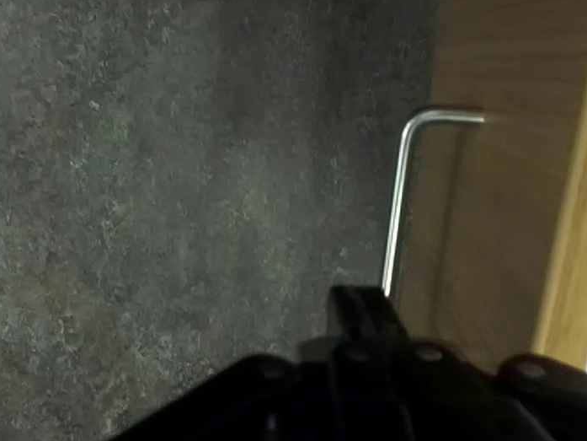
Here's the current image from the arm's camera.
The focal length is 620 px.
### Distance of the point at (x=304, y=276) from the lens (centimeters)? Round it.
110

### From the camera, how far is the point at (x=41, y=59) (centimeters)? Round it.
98

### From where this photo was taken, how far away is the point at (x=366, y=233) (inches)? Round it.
43

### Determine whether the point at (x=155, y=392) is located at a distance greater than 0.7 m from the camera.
yes

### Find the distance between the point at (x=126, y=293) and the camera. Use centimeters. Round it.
109

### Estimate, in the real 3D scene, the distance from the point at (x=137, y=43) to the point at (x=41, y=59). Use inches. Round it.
6

